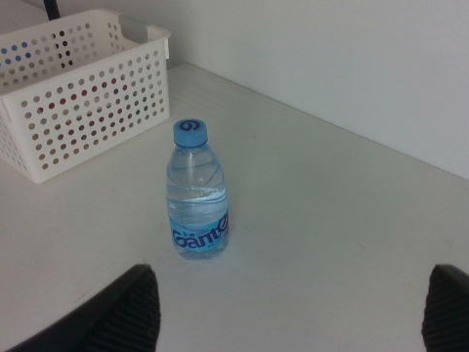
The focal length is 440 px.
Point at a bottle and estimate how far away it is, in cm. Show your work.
Location: (196, 186)
Edge pixels: (167, 190), (225, 187)
Apparent size = √((225 − 167)² + (190 − 187)²) = 58 px
Real size ≈ 5.8 cm
Distance = focal length × real size ÷ apparent size = 440 × 5.8 ÷ 58 = 44.0 cm
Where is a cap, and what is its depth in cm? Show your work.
Location: (190, 128)
Edge pixels: (174, 133), (206, 133)
Apparent size = 206 − 174 = 32 px
Real size ≈ 3.0 cm
Distance = focal length × real size ÷ apparent size = 440 × 3.0 ÷ 32 = 41.2 cm
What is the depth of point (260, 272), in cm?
49.6
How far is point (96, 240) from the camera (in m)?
0.527
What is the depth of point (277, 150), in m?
0.692
